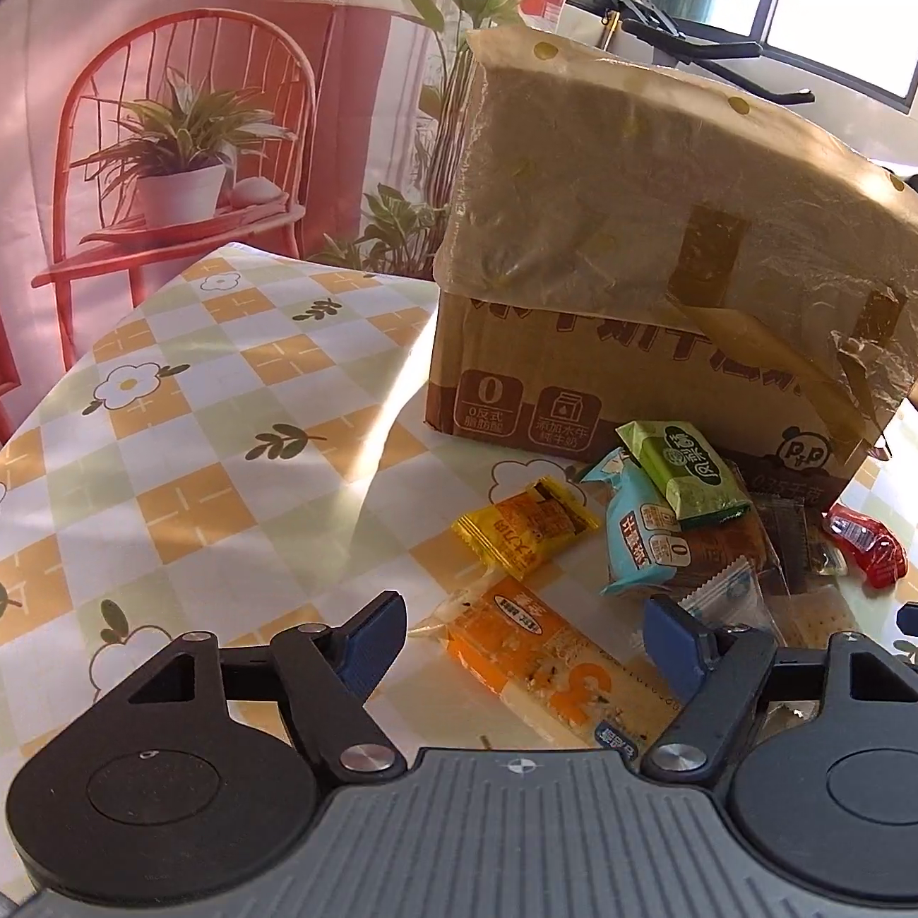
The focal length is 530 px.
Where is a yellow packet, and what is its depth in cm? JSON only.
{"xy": [515, 534], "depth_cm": 25.8}
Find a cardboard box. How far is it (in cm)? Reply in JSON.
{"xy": [541, 380], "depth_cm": 28.4}
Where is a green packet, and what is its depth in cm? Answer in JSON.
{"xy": [702, 492], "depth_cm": 24.3}
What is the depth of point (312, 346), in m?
0.37
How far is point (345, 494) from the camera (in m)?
0.27
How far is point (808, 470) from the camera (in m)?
0.31
